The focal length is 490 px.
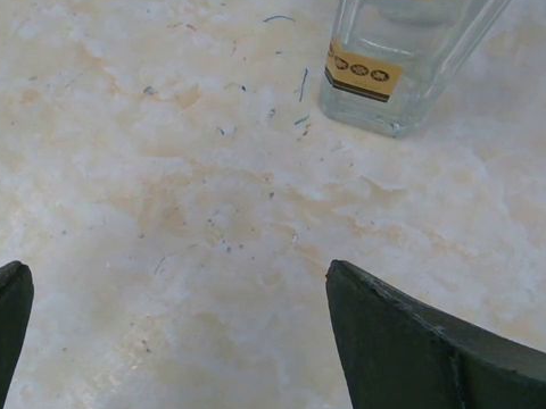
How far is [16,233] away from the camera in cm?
29.5

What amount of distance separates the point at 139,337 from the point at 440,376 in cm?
22.4

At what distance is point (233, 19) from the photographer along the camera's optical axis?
345 millimetres

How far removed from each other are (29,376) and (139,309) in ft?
0.250

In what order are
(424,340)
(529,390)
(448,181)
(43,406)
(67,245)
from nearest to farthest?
(529,390) < (424,340) < (43,406) < (67,245) < (448,181)

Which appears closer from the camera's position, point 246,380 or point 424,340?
point 424,340

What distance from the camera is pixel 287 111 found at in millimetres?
326

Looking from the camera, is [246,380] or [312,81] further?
[312,81]

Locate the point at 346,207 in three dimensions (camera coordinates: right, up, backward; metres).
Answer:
(0.043, -0.002, -0.308)

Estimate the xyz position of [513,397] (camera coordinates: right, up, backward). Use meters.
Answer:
(0.032, -0.026, -0.071)

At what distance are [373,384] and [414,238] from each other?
19.7 centimetres

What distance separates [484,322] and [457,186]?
7.9 centimetres

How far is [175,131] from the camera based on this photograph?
12.56 inches

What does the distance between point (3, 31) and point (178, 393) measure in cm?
28.5

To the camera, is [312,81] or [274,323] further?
[312,81]

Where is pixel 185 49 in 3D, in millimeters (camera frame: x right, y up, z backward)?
(-61, 108, -337)

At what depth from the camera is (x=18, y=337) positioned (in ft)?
0.418

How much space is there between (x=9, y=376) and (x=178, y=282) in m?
0.170

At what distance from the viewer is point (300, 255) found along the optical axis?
29.9 centimetres

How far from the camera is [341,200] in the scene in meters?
0.309

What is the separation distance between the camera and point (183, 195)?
1.006 feet

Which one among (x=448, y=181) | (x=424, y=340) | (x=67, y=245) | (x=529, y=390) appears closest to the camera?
(x=529, y=390)

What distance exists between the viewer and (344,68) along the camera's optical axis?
0.883ft
